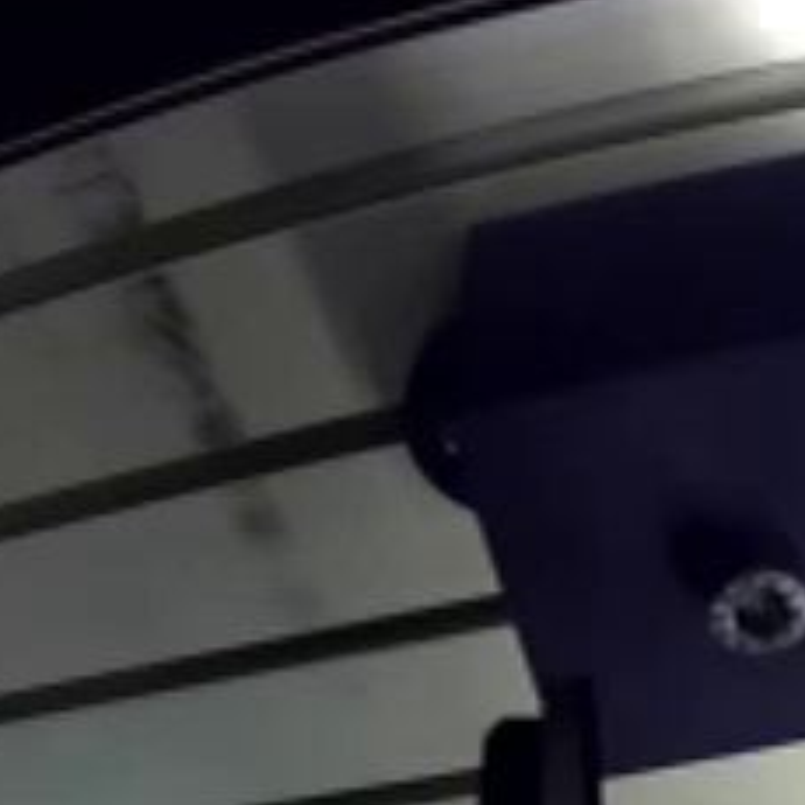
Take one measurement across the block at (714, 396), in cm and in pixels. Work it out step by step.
True size ≈ 9.8 cm
Edge pixels: (670, 183), (787, 742)
Apparent size = sqrt((787 - 670)^2 + (742 - 183)^2) = 571 px
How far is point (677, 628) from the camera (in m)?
0.20
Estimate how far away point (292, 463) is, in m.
0.27
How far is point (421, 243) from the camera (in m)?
0.24
